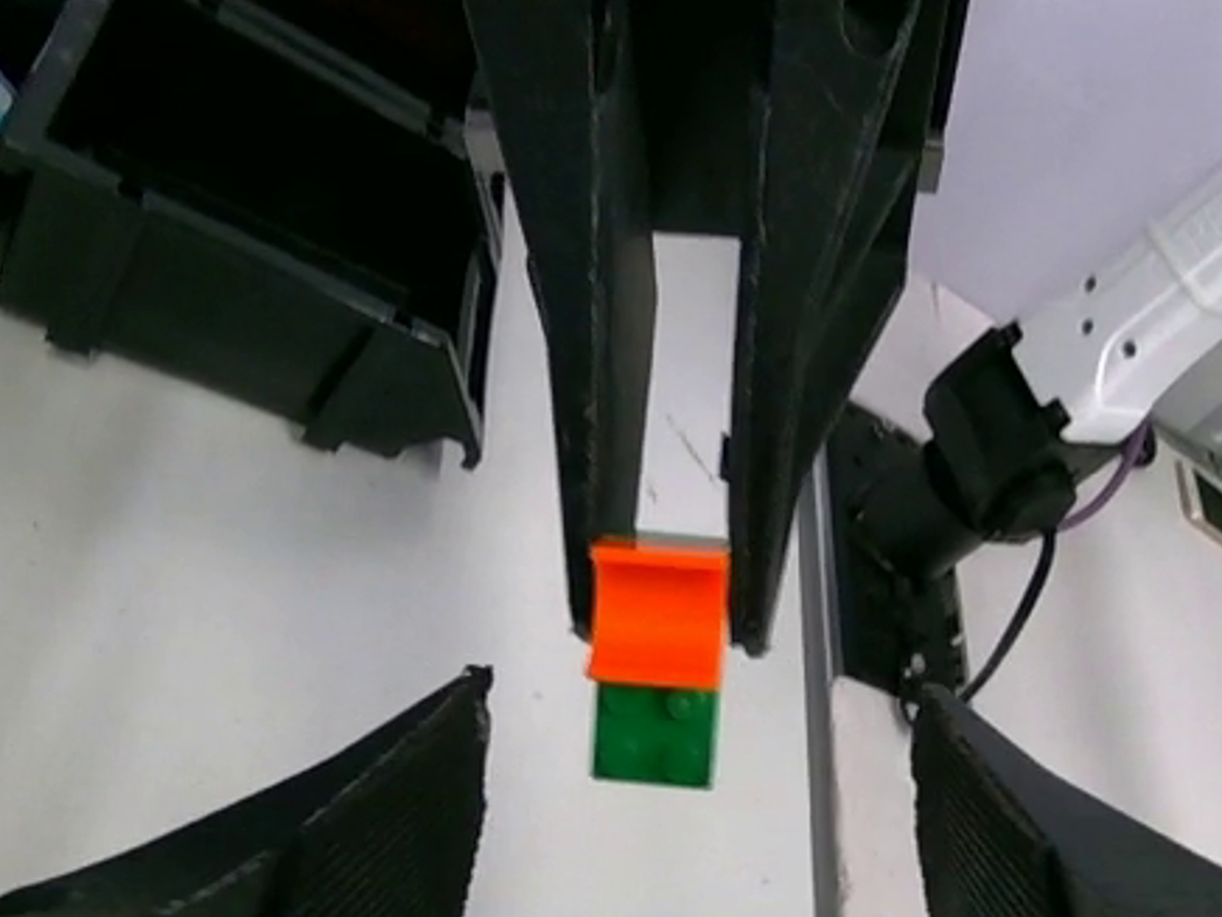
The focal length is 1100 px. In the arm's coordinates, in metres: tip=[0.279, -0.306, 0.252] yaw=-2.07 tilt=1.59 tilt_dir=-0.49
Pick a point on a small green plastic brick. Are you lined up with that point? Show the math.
Small green plastic brick: at (651, 733)
Where the gripper would land if lowered vertically: (695, 700)
Gap right in the image ≈ -0.007 m
Gap up in the image ≈ -0.010 m
Image right, in the arm's axes = (cos(yaw), sin(yaw)) = (cos(-2.07), sin(-2.07)) = (-0.479, -0.878)
Image up, in the arm's axes = (-sin(yaw), cos(yaw)) = (0.878, -0.479)
Move = gap right · image right + gap up · image up = -0.007 · (-0.479, -0.878) + (-0.010) · (0.878, -0.479) = (-0.005, 0.011) m
Target = tip + move = (0.279, -0.306) + (-0.005, 0.011) = (0.274, -0.295) m
Distance to move = √((-0.005)² + 0.011²) = 0.012 m
Lined up (within 0.02 m)? 0.012 < 0.02, so yes
